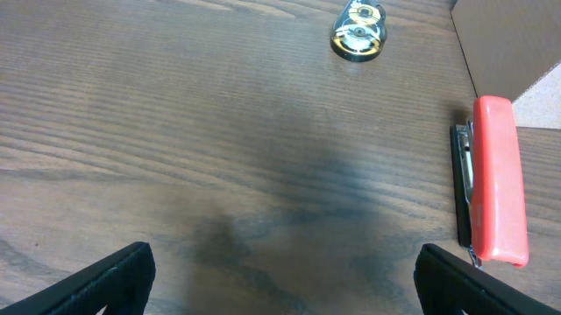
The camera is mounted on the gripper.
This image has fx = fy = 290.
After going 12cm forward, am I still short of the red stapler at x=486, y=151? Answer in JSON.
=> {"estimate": false}
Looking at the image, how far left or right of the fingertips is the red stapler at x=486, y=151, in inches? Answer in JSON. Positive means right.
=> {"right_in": 4.7}
